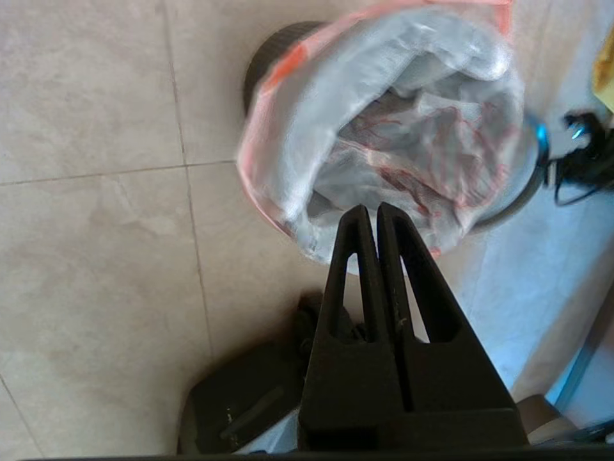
Q: Estimate how far from the lens pixel <479, 296> is. No need to be exact.
A: 99cm
Q: What's the z-distance of pixel <483, 280> from the camera? No need to be exact.
A: 97cm
Q: Determine the additional camera distance of pixel <303, 289> over pixel <426, 91>. No need to be exact.
A: 35cm
Q: Camera-to-pixel <97, 193> range? No need to be exact.
A: 58cm
Q: camera to pixel <542, 48> distance pls
No need to be exact.
A: 72cm
Q: What distance separates pixel <581, 106> from the camera? No need to be exact.
A: 80cm
Q: How far apart, point to point, are pixel <581, 106> and pixel <483, 280>? No need to be exact.
A: 43cm
